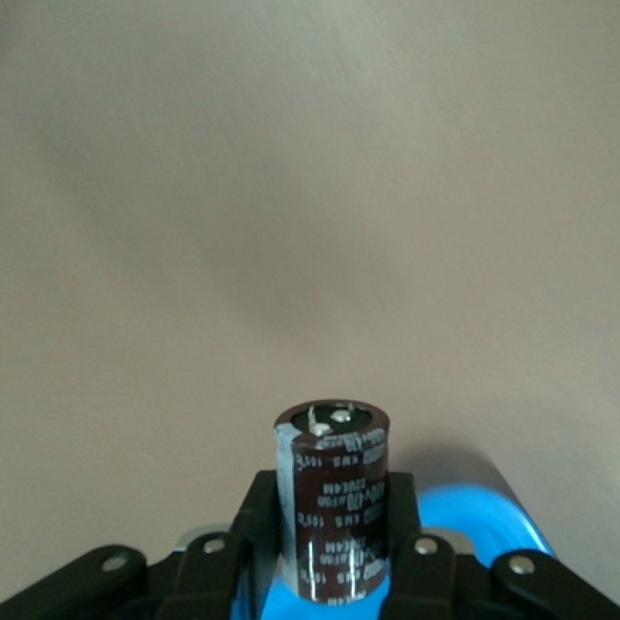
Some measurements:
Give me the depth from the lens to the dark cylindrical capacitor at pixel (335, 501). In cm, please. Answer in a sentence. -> Along the camera's viewing axis, the dark cylindrical capacitor at pixel (335, 501) is 13.4 centimetres out.
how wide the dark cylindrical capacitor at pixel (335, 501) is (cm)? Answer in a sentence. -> From the image, the width of the dark cylindrical capacitor at pixel (335, 501) is estimated at 2.7 centimetres.
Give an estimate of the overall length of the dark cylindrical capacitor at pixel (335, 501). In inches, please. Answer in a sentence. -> Along its longest axis, the dark cylindrical capacitor at pixel (335, 501) measures 2.1 inches.
